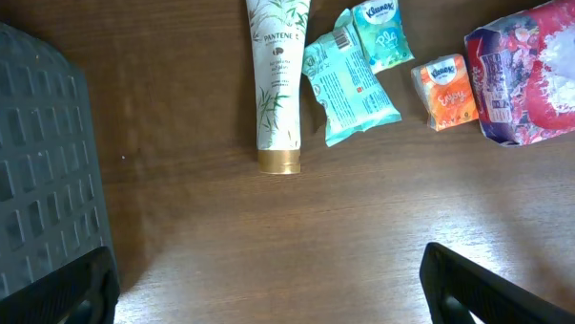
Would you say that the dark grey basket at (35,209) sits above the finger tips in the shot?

Yes.

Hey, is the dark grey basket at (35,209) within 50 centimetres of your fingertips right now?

Yes.

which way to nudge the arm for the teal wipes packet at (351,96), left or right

Right.

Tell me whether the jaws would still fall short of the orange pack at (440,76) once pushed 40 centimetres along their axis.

No.

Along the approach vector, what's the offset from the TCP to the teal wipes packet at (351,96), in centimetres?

About 25.0 centimetres.

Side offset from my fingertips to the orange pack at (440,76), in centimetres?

18.6 centimetres to the right.

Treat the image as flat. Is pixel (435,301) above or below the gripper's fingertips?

Below.

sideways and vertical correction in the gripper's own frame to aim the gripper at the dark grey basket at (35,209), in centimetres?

18.5 centimetres to the left, 7.5 centimetres down.

